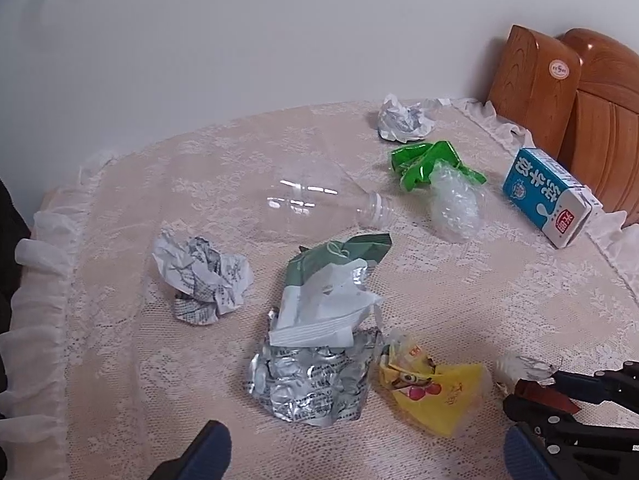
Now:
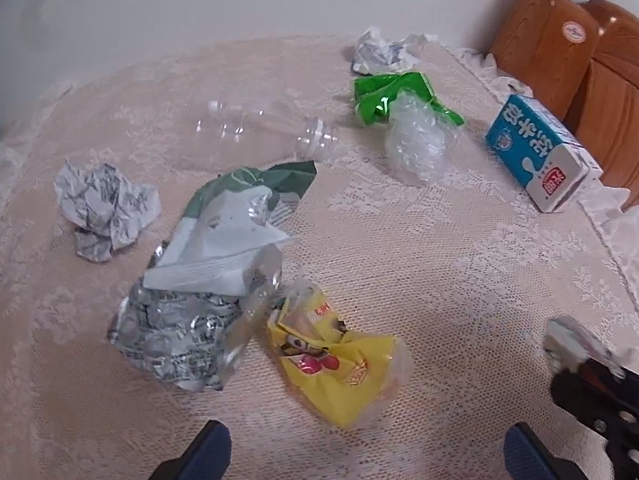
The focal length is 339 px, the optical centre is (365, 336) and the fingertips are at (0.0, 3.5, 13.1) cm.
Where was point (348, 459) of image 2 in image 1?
[449, 462]
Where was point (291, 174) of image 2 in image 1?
[372, 246]
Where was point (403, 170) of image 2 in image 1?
[448, 231]
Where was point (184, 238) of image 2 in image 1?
[294, 303]
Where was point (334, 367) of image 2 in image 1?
[437, 392]
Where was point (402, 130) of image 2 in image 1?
[445, 198]
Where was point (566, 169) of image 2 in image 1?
[574, 210]
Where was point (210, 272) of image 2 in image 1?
[327, 330]
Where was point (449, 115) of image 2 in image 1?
[474, 177]
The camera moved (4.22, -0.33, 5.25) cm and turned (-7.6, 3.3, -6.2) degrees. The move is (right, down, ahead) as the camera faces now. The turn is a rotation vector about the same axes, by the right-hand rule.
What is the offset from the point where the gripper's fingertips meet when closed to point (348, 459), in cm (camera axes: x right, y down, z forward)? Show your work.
In image 1: (449, 462)
Lens distortion: too large to triangulate
Depth ≈ 15.9 cm
Right of the camera ≈ -0.8 cm
Down from the camera ≈ 6.0 cm
Offset = (right, down, depth) − fingertips = (-0.8, 6.0, 15.9) − (0.0, 3.5, 13.1) = (-0.8, 2.5, 2.8) cm
Between the fingers? no
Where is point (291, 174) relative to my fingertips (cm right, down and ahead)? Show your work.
In image 1: (372, 246)
Lens distortion: too large to triangulate
Depth ≈ 17.3 cm
Right of the camera ≈ -4.2 cm
Down from the camera ≈ -9.2 cm
Offset = (right, down, depth) − fingertips = (-4.2, -9.2, 17.3) − (0.0, 3.5, 13.1) = (-4.2, -12.7, 4.2) cm
Between the fingers? no
